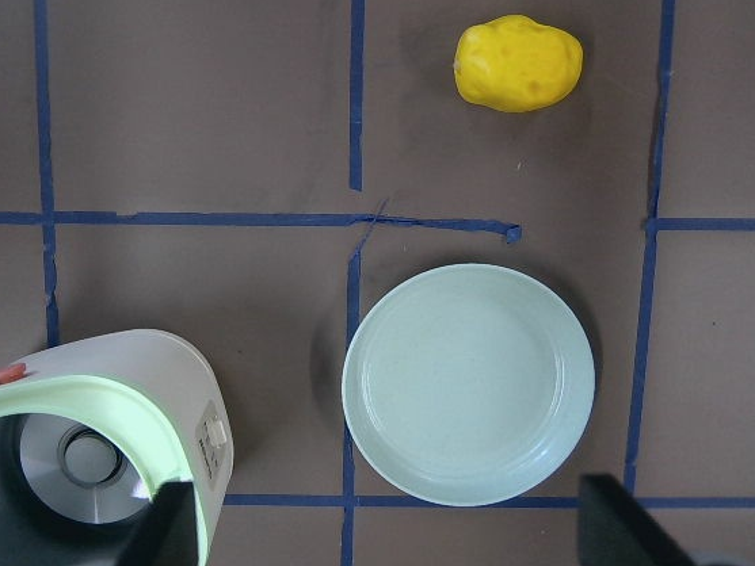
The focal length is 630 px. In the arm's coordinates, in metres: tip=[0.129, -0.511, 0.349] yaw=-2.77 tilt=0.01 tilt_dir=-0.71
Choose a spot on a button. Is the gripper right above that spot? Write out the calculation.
Button: pixel (216, 435)
Going straight down, the gripper lands at: (356, 301)
Offset right in the picture ≈ -0.102 m
Offset up in the picture ≈ -0.083 m
Picture right, in the arm's axes = (cos(yaw), sin(yaw)) = (cos(-2.77), sin(-2.77)) = (-0.932, -0.363)
Picture up, in the arm's axes = (-sin(yaw), cos(yaw)) = (0.363, -0.932)
Move = offset right × picture right + offset up × picture up = -0.102 × (-0.932, -0.363) + (-0.083) × (0.363, -0.932) = (0.065, 0.114) m
Target = tip + move = (0.129, -0.511) + (0.065, 0.114) = (0.194, -0.397) m
Distance to move = √(0.065² + 0.114²) = 0.131 m
Lined up (within 0.02 m)? 0.131 ≥ 0.02, so no
